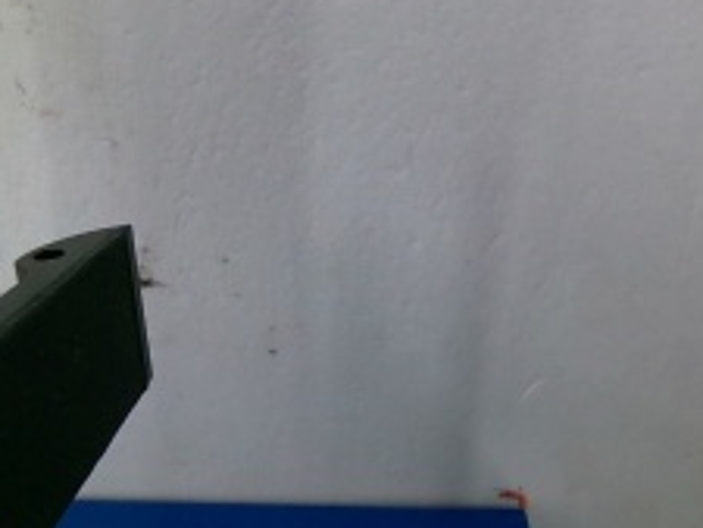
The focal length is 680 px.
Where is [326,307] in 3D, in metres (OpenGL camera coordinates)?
(-0.007, -0.013, -0.201)

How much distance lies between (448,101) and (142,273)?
0.328ft

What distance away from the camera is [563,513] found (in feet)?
0.737

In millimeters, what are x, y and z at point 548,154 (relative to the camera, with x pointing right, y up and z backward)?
(53, 30, -178)

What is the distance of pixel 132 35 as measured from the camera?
0.574 feet

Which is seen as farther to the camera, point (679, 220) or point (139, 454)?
point (139, 454)

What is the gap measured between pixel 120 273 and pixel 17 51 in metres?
0.115

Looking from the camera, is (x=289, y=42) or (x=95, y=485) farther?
(x=95, y=485)

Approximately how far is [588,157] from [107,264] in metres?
0.133

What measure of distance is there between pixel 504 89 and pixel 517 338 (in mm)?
74

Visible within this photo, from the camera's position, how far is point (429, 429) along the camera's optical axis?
215mm

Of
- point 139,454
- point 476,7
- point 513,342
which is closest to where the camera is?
point 476,7

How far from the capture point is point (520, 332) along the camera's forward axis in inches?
7.87

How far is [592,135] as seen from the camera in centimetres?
17.5

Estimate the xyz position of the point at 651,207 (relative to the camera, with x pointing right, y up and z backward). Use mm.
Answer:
(83, 16, -182)

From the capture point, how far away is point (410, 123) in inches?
7.01

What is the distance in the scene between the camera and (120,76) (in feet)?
0.588

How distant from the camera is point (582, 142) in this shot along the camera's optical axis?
6.94 inches

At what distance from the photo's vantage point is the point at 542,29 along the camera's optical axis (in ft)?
0.544

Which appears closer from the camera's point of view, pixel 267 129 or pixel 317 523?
pixel 267 129

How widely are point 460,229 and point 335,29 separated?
0.063 meters

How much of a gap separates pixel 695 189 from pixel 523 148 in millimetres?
50

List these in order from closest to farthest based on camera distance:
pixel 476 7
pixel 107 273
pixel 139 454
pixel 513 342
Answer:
pixel 107 273 → pixel 476 7 → pixel 513 342 → pixel 139 454
